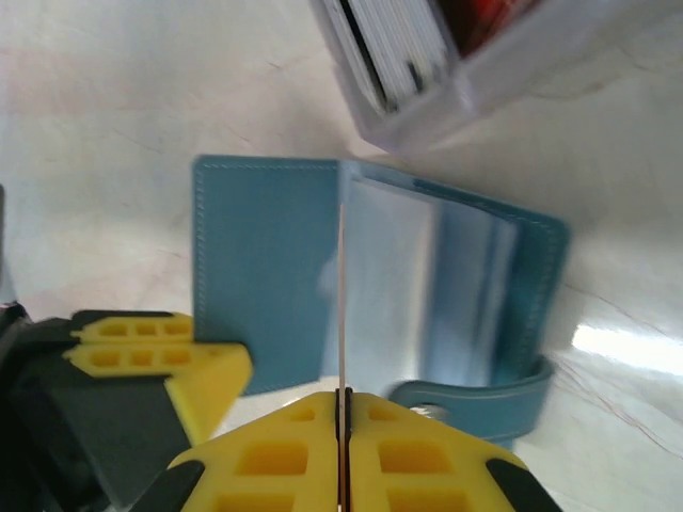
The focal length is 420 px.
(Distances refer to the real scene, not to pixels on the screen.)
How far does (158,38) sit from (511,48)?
21.7 cm

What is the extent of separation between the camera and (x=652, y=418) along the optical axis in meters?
0.132

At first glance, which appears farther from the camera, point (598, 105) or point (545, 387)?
point (545, 387)

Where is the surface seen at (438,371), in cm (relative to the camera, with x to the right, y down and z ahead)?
(3.7, 4.1, 15.2)

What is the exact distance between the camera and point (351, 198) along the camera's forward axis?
16.6cm

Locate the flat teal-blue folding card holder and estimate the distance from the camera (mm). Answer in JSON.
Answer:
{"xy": [267, 267], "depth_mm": 167}

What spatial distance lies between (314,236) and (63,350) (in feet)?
0.331

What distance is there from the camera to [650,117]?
0.113 metres

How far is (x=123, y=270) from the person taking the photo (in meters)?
0.340

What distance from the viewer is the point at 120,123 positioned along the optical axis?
28.3cm

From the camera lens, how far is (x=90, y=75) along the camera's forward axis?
292 mm

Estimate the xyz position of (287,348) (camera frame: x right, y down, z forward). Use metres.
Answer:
(-0.022, 0.040, 0.186)

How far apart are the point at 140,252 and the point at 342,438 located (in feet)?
0.931

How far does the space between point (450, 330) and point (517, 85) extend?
82 mm

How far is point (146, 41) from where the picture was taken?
0.242 metres

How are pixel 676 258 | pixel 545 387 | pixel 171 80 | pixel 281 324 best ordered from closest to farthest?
pixel 676 258 → pixel 545 387 → pixel 281 324 → pixel 171 80

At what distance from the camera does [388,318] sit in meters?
0.161

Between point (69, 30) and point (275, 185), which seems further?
point (69, 30)
